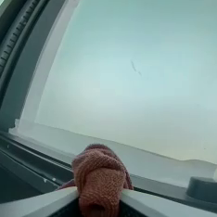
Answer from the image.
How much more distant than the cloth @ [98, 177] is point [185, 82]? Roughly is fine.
Approximately 4in.
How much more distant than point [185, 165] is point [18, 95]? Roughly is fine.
Approximately 4in.
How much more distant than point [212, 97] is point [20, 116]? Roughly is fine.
Approximately 4in.
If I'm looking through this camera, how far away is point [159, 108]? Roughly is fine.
Approximately 7in.
